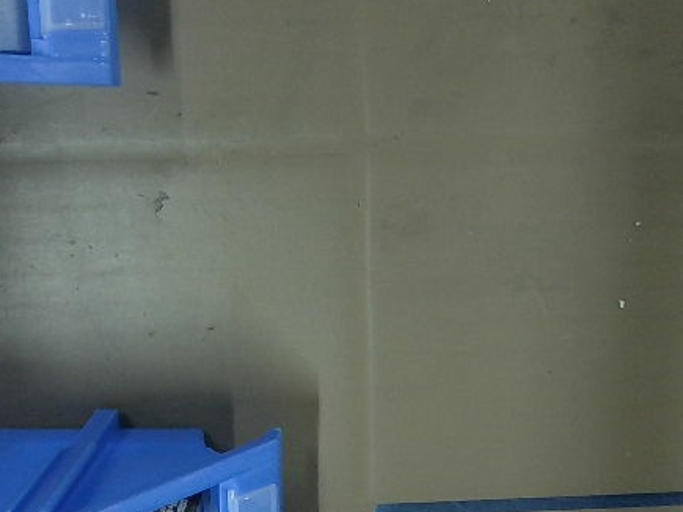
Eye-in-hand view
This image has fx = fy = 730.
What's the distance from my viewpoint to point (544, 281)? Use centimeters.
About 44.7 cm.
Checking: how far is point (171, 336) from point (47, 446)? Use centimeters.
About 9.5 cm.
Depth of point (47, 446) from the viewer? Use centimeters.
About 43.0 cm.
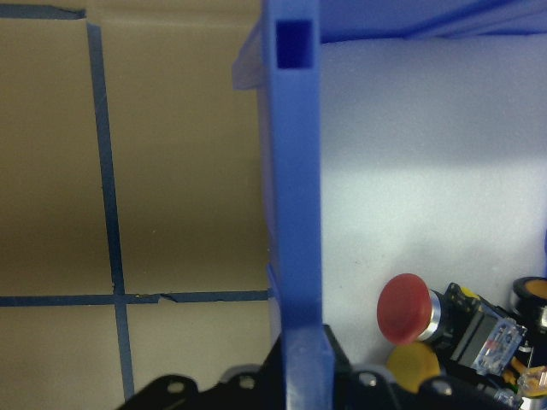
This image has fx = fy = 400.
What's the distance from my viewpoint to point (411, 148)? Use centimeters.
About 23.2 cm.
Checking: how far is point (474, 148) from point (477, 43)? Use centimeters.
About 5.9 cm.
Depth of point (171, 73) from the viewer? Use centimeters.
About 31.7 cm.
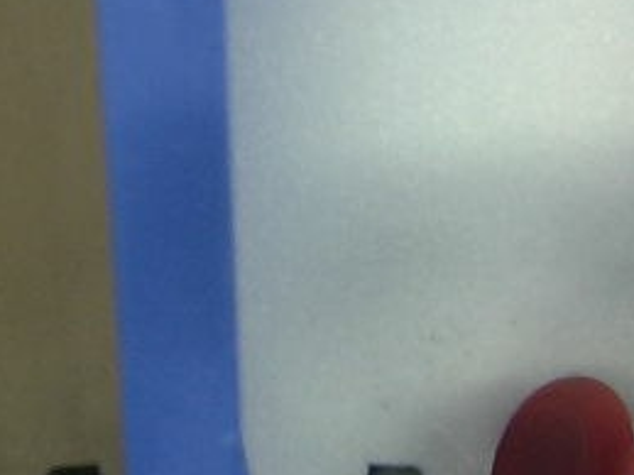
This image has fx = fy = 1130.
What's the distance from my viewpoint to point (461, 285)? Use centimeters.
About 24.4 cm.
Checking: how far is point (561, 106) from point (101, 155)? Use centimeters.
About 9.5 cm.
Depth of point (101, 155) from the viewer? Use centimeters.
About 23.8 cm.
